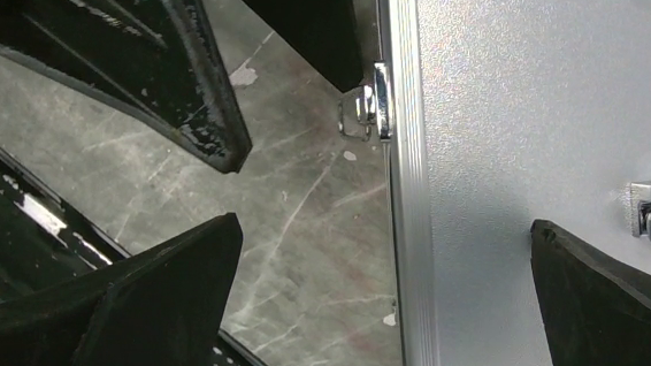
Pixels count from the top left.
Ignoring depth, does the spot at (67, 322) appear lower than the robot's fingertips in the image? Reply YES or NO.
YES
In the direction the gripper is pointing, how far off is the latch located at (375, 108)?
3.2 centimeters
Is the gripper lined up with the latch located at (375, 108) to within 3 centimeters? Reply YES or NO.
YES
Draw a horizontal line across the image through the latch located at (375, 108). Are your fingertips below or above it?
below
